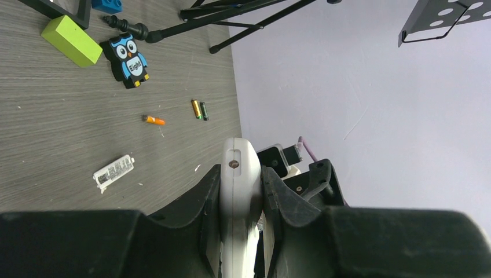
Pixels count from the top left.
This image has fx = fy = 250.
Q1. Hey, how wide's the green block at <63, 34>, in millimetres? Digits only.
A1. 33

